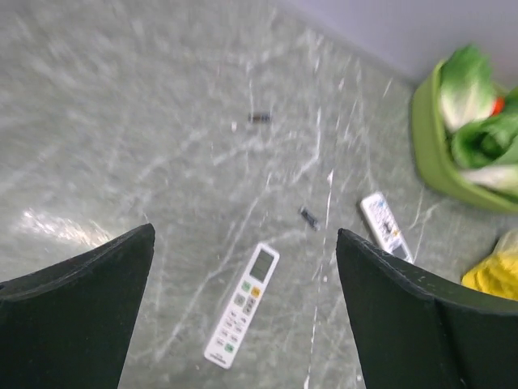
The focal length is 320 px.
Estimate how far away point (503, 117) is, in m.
0.507
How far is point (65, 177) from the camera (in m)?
0.349
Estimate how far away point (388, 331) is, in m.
0.096
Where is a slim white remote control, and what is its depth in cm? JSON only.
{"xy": [227, 336], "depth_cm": 35.9}
